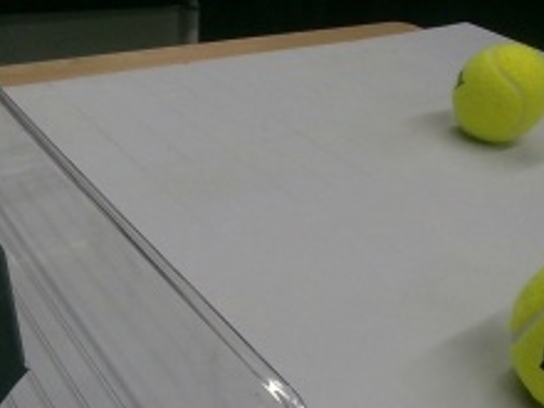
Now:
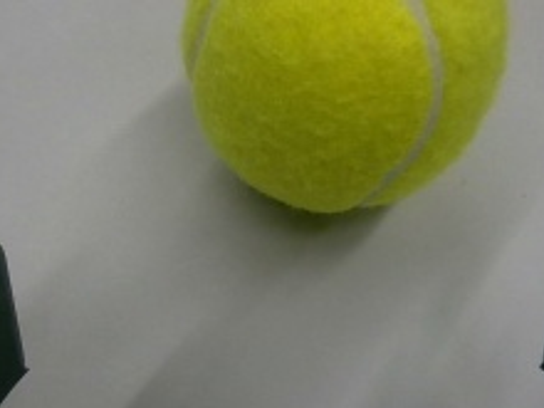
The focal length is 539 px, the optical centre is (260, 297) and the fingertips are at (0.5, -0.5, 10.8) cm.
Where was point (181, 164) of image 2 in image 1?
[475, 374]
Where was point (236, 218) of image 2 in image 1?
out of view
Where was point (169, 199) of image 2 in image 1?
[468, 393]
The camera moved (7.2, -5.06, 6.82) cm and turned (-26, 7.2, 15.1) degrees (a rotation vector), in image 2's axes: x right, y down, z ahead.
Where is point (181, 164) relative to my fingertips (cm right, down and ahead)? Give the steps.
Same point in image 1: (475, 374)
Lens distortion: small
Without the rotation = (475, 374) rotated by (26, -7.2, -15.1) degrees = (390, 75)
Parallax in x = 390 - 181 = 209 px
Pixels from centre = 390 - 260 = 130 px
Depth = (focal length × move right - pixels from centre × move ahead) / parallax = (539 × 7.2 - 130 × 6.82) / 209 = (3880.8 - 886.6) / 209 = 2994.2 / 209 = 14.3 cm
Right of the camera = (x - centre x) × depth / focal length = (181 - 260) × 14.3 / 539 = -2.1 cm
Down from the camera = (y - centre y) × depth / focal length = (164 - 297) × 14.3 / 539 = -3.5 cm
Offset = (right, down, depth) - fingertips = (-2.1, -3.5, 14.3) - (0.5, -0.5, 10.8) = (-2.6, -3.0, 3.5) cm
Is that point where the fingertips would close? no
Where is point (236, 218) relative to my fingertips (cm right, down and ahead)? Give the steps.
Same point in image 1: out of view, so can't triangulate
Estimated depth ≈ 13.7 cm
Right of the camera = (x - centre x) × depth / focal length = (236 - 260) × 13.7 / 539 = -0.6 cm
Down from the camera = (y - centre y) × depth / focal length = (218 - 297) × 13.7 / 539 = -2.0 cm
Offset = (right, down, depth) - fingertips = (-0.6, -2.0, 13.7) - (0.5, -0.5, 10.8) = (-1.1, -1.5, 2.9) cm
Is that point where the fingertips would close? no
